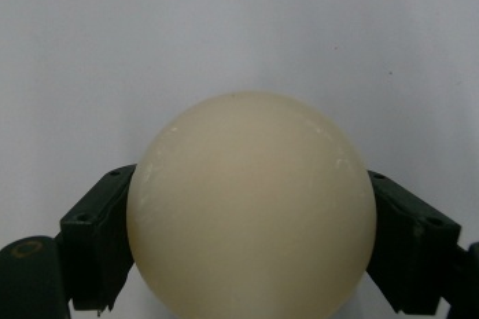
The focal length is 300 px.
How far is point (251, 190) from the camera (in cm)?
6.6
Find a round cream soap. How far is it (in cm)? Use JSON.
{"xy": [251, 212], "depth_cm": 6.6}
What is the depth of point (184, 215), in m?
0.07
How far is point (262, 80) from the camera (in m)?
0.11
